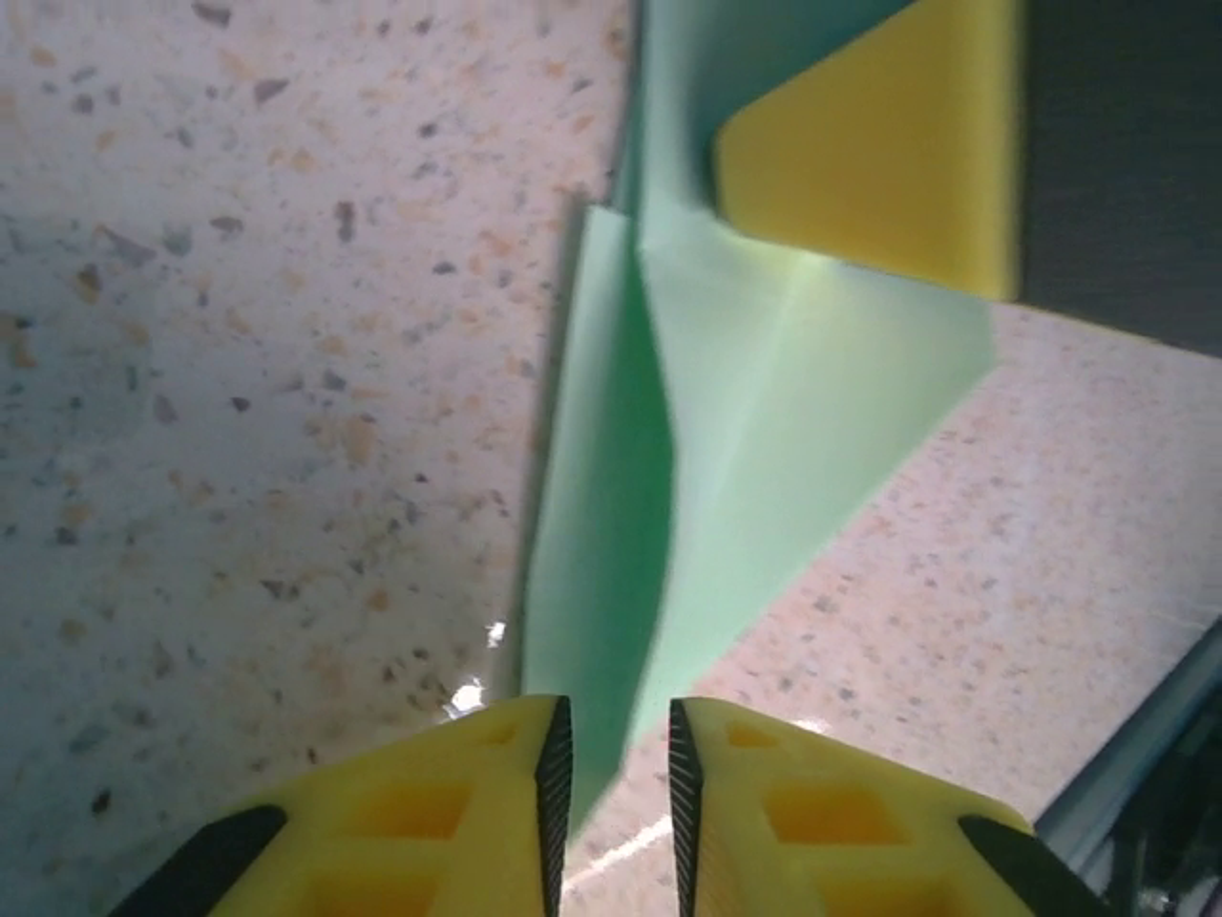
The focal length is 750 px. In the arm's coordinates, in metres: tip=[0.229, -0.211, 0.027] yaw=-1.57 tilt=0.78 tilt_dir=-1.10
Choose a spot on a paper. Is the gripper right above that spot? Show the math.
Paper: pixel (749, 383)
Where the gripper would land: (536, 681)
Offset right in the picture ≈ 0.043 m
Offset up in the picture ≈ 0.041 m
Picture right, in the arm's axes = (cos(yaw), sin(yaw)) = (cos(-1.57), sin(-1.57)) = (0.001, -1.000)
Picture up, in the arm's axes = (-sin(yaw), cos(yaw)) = (1.000, 0.001)
Move = offset right · picture right + offset up · picture up = 0.043 · (0.001, -1.000) + 0.041 · (1.000, 0.001) = (0.041, -0.043) m
Target = tip + move = (0.229, -0.211) + (0.041, -0.043) = (0.270, -0.254) m
Length of the move = √(0.041² + (-0.043)²) = 0.059 m
Lined up (within 0.02 m)? 0.059 ≥ 0.02, so no
